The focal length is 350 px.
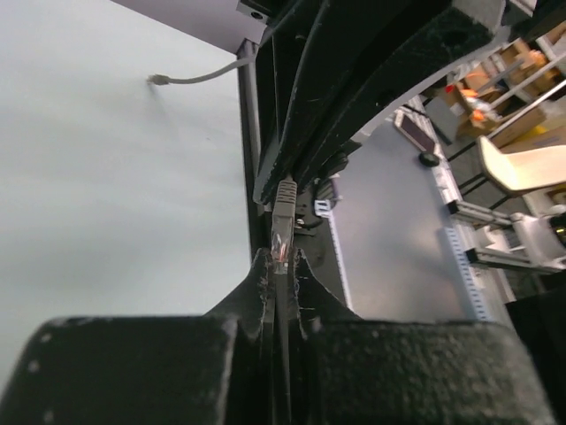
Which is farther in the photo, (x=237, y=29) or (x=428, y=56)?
(x=237, y=29)

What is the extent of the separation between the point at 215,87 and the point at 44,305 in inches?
15.68

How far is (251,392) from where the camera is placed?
5.6cm

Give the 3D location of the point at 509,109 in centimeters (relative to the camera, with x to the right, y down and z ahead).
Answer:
(228.4, -102.8, 349.4)

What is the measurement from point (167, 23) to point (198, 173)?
1.082ft

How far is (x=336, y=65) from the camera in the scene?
0.130m

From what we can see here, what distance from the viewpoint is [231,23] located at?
639 millimetres

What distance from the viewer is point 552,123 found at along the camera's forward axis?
339.1 centimetres

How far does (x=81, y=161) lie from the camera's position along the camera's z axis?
386 millimetres

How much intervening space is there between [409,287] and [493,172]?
1.917 m

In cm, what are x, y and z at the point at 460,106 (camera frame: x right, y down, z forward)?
(157.9, -93.7, 310.9)

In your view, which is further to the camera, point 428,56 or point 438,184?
point 438,184

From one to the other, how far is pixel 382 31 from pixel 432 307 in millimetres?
579

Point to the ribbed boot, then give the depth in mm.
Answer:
[284,199], 148 mm

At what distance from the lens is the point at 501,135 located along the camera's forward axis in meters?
3.508

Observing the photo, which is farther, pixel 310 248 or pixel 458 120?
pixel 458 120

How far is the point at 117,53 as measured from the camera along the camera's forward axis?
48.6 centimetres

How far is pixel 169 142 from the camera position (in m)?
0.464
